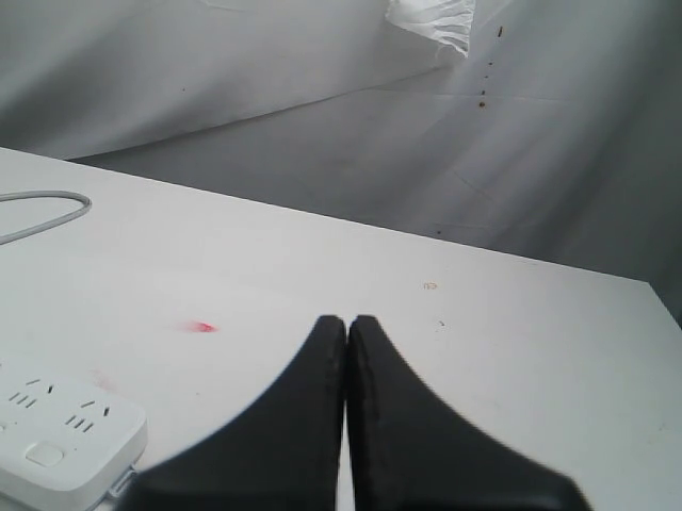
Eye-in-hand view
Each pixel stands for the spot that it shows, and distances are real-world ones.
Kindly provide the distance between the spot at column 246, row 186 and the spot at column 146, row 276. -> 57.9 cm.
Taking depth into account, what's the distance between the spot at column 341, row 211 and the spot at column 53, row 166? -> 52.7 cm.
Looking at this photo, what's the depth of the spot at column 341, row 211? -> 107.7 cm.
